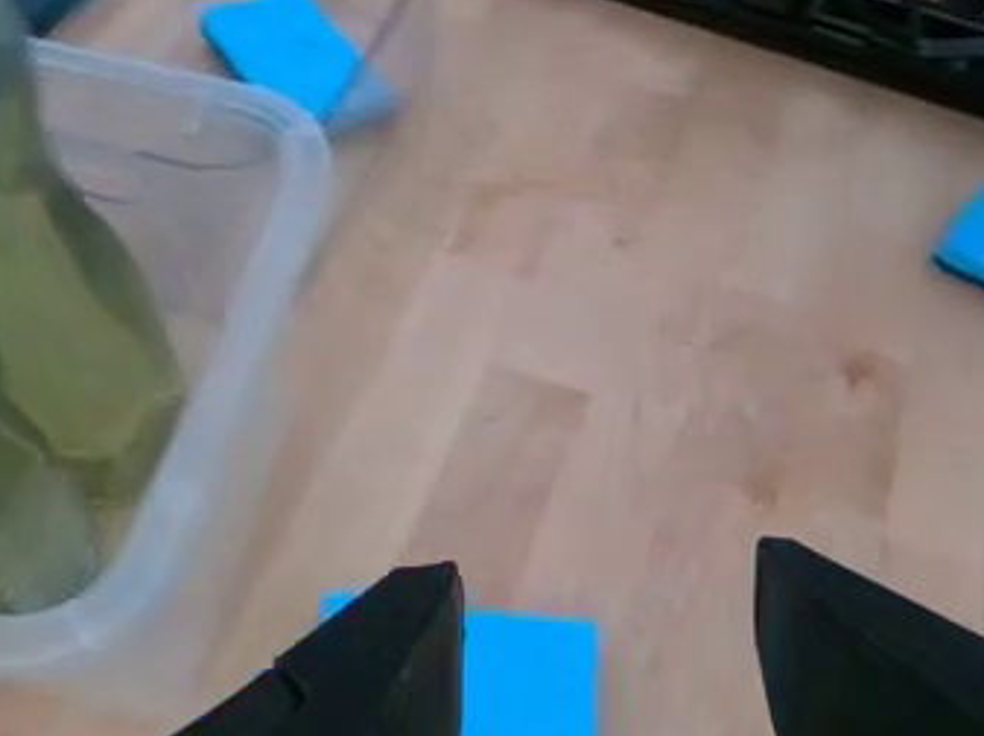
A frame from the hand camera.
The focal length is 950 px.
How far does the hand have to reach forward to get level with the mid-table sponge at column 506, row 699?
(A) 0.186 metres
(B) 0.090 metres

(A) 0.186 metres

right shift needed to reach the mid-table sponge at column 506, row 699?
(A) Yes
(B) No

(B) No

